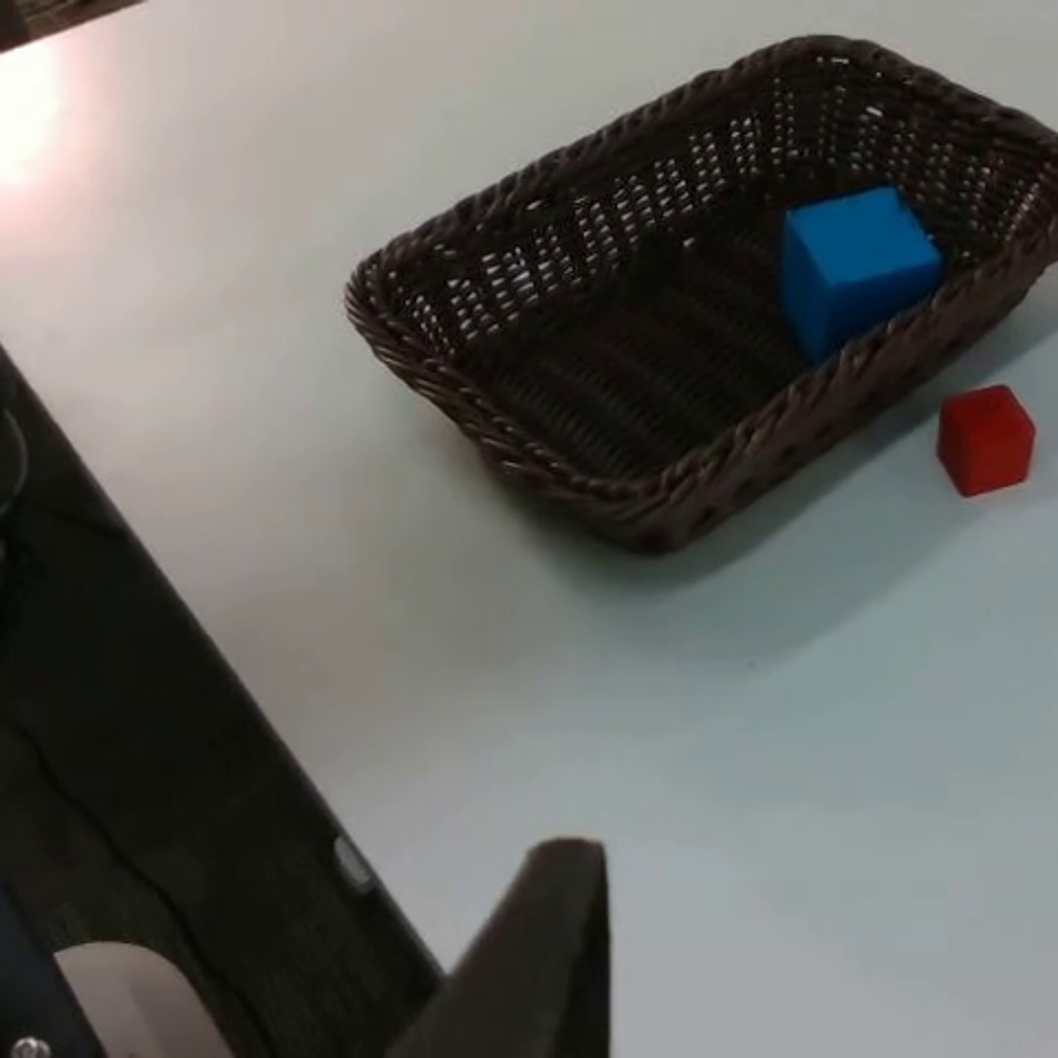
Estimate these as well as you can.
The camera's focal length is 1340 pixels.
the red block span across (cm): 4.0
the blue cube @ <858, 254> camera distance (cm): 54.1
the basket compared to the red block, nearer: red block
